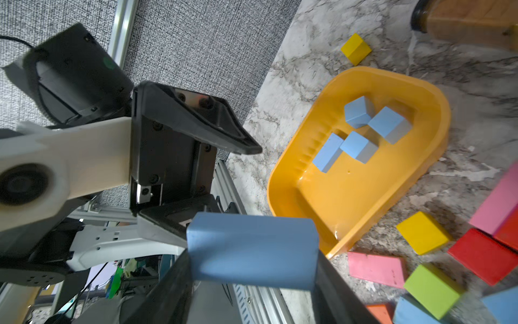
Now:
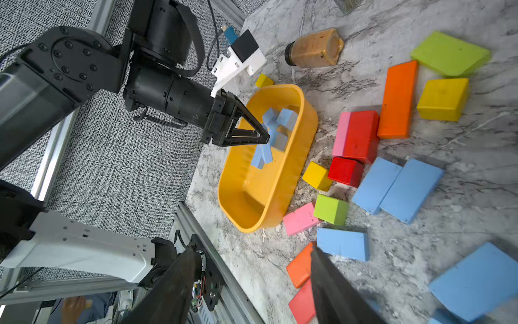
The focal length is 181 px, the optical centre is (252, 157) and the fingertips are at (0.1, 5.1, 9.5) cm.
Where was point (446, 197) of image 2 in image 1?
out of view
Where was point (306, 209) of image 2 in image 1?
[388, 263]
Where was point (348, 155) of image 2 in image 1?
[504, 240]
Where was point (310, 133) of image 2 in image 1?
[429, 164]
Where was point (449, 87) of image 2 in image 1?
out of view
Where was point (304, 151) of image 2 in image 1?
[409, 186]
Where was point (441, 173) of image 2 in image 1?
out of view
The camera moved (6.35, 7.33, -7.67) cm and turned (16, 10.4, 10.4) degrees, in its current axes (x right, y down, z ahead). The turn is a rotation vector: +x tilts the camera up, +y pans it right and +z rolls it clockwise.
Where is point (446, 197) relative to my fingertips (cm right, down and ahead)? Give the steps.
In image 1: out of view, so can't triangulate
Depth ~ 18.2 cm
Right of the camera ~ 19.6 cm
Down from the camera ~ 3.8 cm
Offset = (right, down, depth) - fingertips = (19.6, 3.8, 18.2) - (0.1, 5.1, 9.5) = (19.5, -1.3, 8.7) cm
Between the fingers? no
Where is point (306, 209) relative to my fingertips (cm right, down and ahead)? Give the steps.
In image 1: (388, 263)
Lens distortion: small
Corrected for the turn = (388, 263) rotated by (-16, -10.4, -10.4) degrees = (384, 296)
Disparity in y = 296 - 209 = 87 px
Pixels from centre = 296 - 157 = 139 px
Depth = (focal length * move down - pixels from centre * move ahead) / disparity = (181 * 7.33 - 139 * (-7.67)) / 87 = (1326.73 - (-1066.13)) / 87 = 2392.86 / 87 = 27.5 cm
Right of the camera ~ 8.2 cm
Down from the camera ~ 7.4 cm
Offset = (right, down, depth) - fingertips = (8.2, 7.4, 27.5) - (0.1, 5.1, 9.5) = (8.1, 2.3, 18.0) cm
Between the fingers? no
